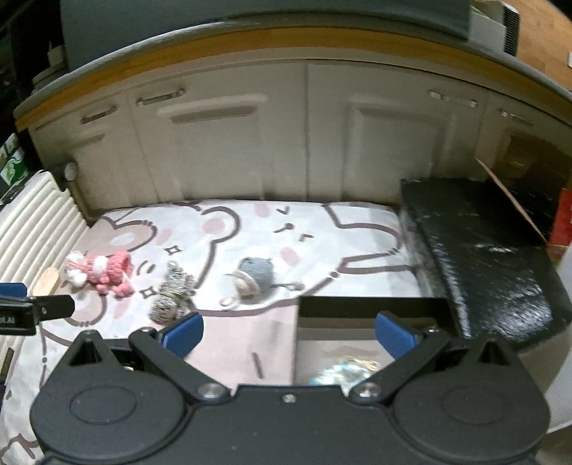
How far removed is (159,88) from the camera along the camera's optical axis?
1.229ft

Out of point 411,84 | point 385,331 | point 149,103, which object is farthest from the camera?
point 149,103

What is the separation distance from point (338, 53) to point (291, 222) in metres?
0.320

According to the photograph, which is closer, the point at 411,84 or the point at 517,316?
the point at 517,316

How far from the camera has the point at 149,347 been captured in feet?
0.240

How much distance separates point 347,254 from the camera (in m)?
0.450

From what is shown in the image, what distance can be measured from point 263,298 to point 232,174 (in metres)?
0.273

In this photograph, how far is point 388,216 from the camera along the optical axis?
0.517m

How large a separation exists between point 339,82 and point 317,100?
0.166 ft

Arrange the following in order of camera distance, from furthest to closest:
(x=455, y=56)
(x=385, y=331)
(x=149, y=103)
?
(x=149, y=103) → (x=455, y=56) → (x=385, y=331)

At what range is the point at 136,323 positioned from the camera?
352mm

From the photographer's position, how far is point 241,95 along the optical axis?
0.397 meters

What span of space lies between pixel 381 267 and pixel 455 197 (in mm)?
197

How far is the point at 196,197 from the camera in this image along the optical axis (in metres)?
0.564

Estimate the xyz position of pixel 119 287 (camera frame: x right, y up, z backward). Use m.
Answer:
(-0.296, -0.059, -0.383)

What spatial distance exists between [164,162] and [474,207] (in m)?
0.618

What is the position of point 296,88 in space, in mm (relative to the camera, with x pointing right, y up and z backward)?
(6, 272, -385)

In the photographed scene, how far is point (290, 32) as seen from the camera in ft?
0.955

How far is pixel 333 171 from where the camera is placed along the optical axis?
0.503 m

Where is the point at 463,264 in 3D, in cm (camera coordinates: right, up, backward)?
(24.1, -1.7, -32.3)

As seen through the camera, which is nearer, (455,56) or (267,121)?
(455,56)

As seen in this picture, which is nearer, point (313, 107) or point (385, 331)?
point (385, 331)

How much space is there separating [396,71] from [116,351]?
48.5 cm
